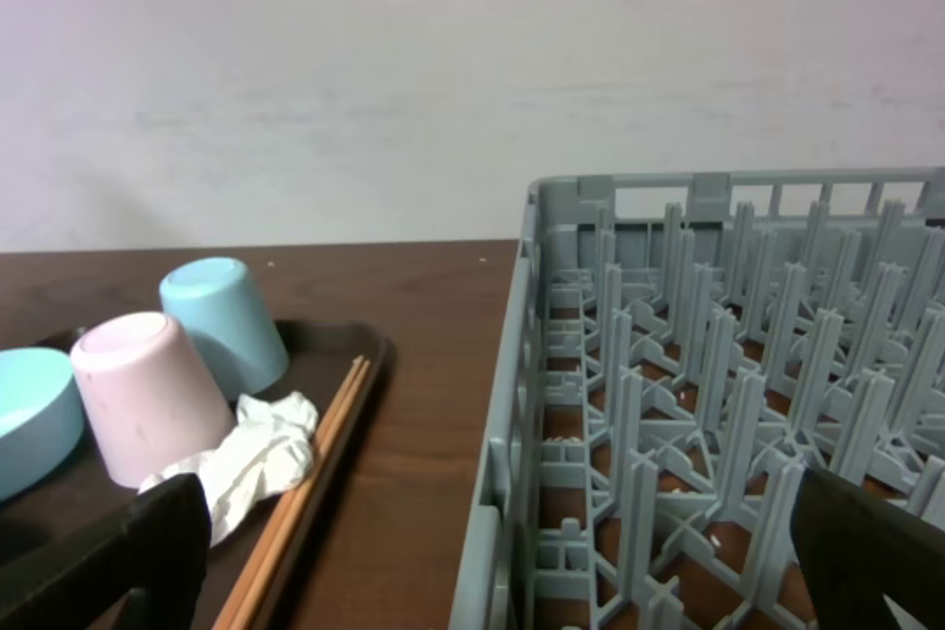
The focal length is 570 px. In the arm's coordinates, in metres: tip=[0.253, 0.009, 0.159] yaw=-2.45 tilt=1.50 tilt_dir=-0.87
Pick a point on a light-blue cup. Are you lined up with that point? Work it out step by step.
Light-blue cup: pixel (212, 298)
Where the gripper would land if lowered straight down: below the image
Offset right in the image ≈ -0.198 m
Offset up in the image ≈ 0.256 m
Image right, in the arm's axes = (cos(yaw), sin(yaw)) = (cos(-2.45), sin(-2.45)) = (-0.770, -0.638)
Image up, in the arm's axes = (-sin(yaw), cos(yaw)) = (0.638, -0.770)
Move = offset right × image right + offset up × image up = -0.198 × (-0.770, -0.638) + 0.256 × (0.638, -0.770) = (0.316, -0.071) m
New position = tip + move = (0.253, 0.009) + (0.316, -0.071) = (0.569, -0.062) m
Length of the move = √(0.316² + (-0.071)²) = 0.324 m
Lined up (within 0.02 m)? 0.324 ≥ 0.02, so no
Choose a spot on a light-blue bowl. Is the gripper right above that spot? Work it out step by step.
Light-blue bowl: pixel (16, 378)
Where the gripper would land if lowered straight down: below the image
Offset right in the image ≈ -0.345 m
Offset up in the image ≈ 0.244 m
Image right, in the arm's axes = (cos(yaw), sin(yaw)) = (cos(-2.45), sin(-2.45)) = (-0.770, -0.638)
Image up, in the arm's axes = (-sin(yaw), cos(yaw)) = (0.638, -0.770)
Move = offset right × image right + offset up × image up = -0.345 × (-0.770, -0.638) + 0.244 × (0.638, -0.770) = (0.421, 0.032) m
New position = tip + move = (0.253, 0.009) + (0.421, 0.032) = (0.674, 0.041) m
Length of the move = √(0.421² + 0.032²) = 0.422 m
Lined up (within 0.02 m)? 0.422 ≥ 0.02, so no
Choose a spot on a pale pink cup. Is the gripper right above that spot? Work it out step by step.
Pale pink cup: pixel (156, 410)
Where the gripper would land if lowered straight down: below the image
Offset right in the image ≈ -0.204 m
Offset up in the image ≈ 0.180 m
Image right, in the arm's axes = (cos(yaw), sin(yaw)) = (cos(-2.45), sin(-2.45)) = (-0.770, -0.638)
Image up, in the arm's axes = (-sin(yaw), cos(yaw)) = (0.638, -0.770)
Move = offset right × image right + offset up × image up = -0.204 × (-0.770, -0.638) + 0.180 × (0.638, -0.770) = (0.272, -0.008) m
New position = tip + move = (0.253, 0.009) + (0.272, -0.008) = (0.525, 0.001) m
Length of the move = √(0.272² + (-0.008)²) = 0.272 m
Lined up (within 0.02 m)? 0.272 ≥ 0.02, so no
